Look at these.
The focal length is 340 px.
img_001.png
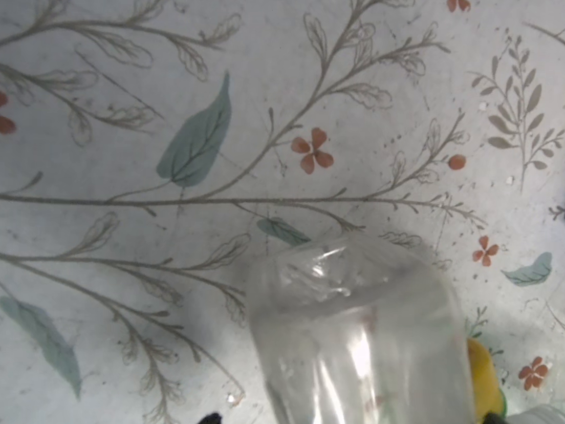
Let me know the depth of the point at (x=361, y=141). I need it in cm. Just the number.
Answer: 12.2
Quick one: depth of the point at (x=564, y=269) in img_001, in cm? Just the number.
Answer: 14.0
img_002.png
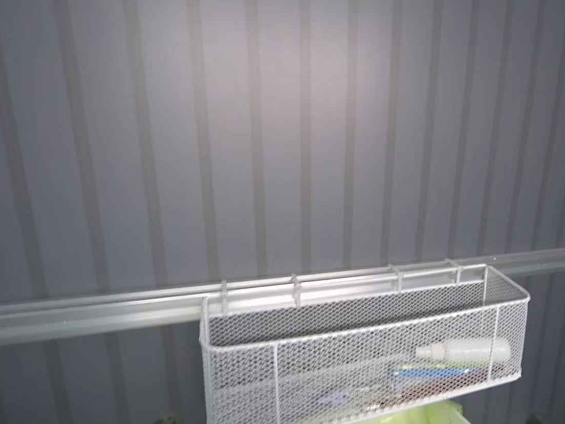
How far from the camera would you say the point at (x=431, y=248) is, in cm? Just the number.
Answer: 47.9
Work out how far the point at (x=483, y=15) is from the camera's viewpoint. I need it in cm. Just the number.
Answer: 43.0
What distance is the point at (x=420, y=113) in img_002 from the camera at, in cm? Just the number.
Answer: 43.9
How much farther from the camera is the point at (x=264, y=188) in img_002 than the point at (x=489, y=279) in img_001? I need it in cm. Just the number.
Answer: 29.0
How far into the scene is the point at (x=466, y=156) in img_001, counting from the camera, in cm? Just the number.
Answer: 12.8
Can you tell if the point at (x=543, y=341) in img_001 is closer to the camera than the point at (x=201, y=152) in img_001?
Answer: no
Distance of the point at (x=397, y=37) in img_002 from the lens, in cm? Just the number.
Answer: 41.8
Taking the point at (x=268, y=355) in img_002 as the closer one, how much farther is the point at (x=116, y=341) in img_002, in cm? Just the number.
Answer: 10.8
